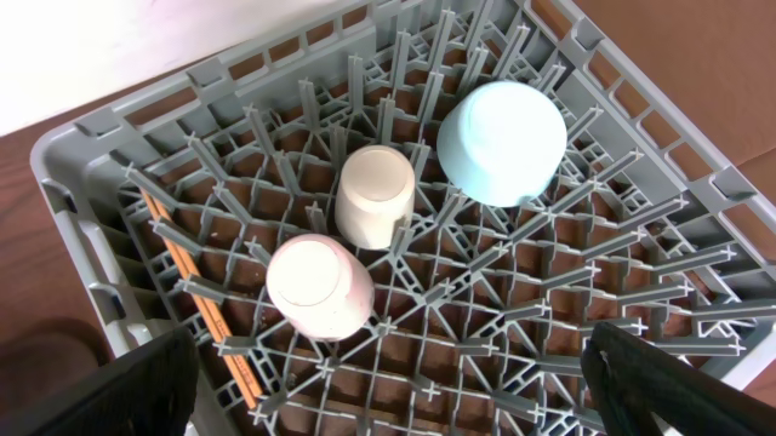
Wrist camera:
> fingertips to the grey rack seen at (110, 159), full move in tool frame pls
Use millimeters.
left 250 mm, down 29 mm and forward 269 mm
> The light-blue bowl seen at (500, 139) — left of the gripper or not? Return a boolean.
false
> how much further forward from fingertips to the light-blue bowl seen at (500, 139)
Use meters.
0.260 m
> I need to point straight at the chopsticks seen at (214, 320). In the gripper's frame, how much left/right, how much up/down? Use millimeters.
left 150 mm and down 154 mm
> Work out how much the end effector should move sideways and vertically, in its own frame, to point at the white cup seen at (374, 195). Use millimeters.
left 9 mm and down 38 mm
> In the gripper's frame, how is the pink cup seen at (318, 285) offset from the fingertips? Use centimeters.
left 4.3 cm, down 7.3 cm and forward 13.8 cm
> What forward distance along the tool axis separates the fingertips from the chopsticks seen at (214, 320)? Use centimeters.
20.0 cm
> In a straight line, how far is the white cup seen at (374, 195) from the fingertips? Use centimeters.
20.9 cm
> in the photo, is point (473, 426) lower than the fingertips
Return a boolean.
true
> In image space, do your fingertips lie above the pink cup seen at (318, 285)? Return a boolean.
false
